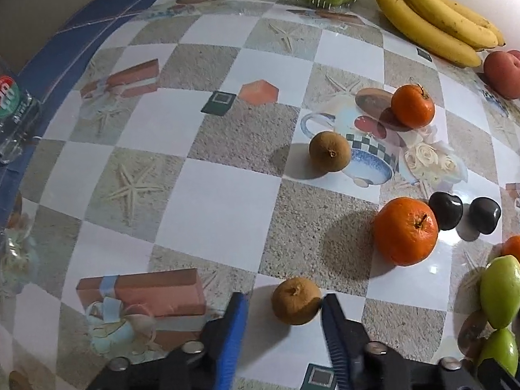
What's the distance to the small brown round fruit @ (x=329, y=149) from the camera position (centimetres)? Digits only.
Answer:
14.3
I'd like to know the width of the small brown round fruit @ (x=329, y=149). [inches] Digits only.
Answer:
1.0
